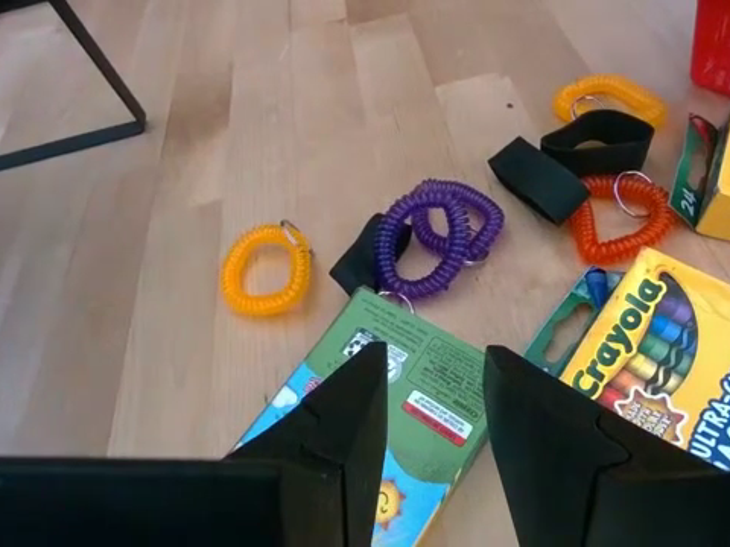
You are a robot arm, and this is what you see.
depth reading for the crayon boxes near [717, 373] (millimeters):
158
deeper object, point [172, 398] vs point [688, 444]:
point [172, 398]
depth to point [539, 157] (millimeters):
239
